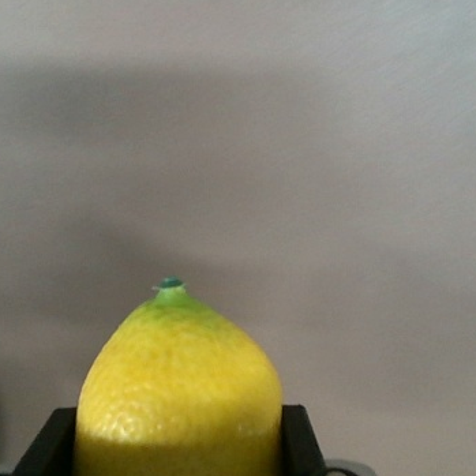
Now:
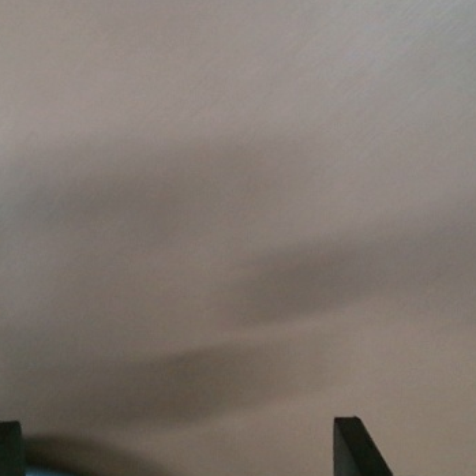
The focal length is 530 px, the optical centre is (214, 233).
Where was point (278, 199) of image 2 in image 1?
[115, 130]
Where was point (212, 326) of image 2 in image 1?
[32, 217]
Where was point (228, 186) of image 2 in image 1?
[77, 102]
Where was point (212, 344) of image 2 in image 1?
[28, 232]
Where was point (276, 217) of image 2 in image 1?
[109, 144]
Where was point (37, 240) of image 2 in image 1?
out of view
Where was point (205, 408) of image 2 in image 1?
[8, 284]
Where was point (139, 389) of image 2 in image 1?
out of view
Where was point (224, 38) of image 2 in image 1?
out of view
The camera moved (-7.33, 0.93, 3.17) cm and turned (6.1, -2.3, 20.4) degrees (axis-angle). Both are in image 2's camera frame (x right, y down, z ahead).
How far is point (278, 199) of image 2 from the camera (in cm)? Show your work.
Same point in image 1: (115, 130)
Lens distortion: small
Without the rotation = (115, 130) rotated by (-6.1, 2.3, -20.4) degrees = (118, 223)
Parallax in x = 118 - 278 = -160 px
Pixels from centre = 118 - 214 = -96 px
Depth = (focal length × move right - pixels from centre × move ahead) / parallax = (530 × (-7.33) - (-96) × 3.17) / (-160) = (-3884.9 - (-304.32)) / (-160) = -3580.58 / (-160) = 22.4 cm
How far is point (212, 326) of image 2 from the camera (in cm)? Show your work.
Same point in image 1: (32, 217)
Lens distortion: small
Without the rotation = (32, 217) rotated by (-6.1, 2.3, -20.4) degrees = (69, 333)
Parallax in x = 69 - 212 = -143 px
Pixels from centre = 69 - 214 = -145 px
Depth = (focal length × move right - pixels from centre × move ahead) / parallax = (530 × (-7.33) - (-145) × 3.17) / (-143) = (-3884.9 - (-459.65)) / (-143) = -3425.25 / (-143) = 24.0 cm
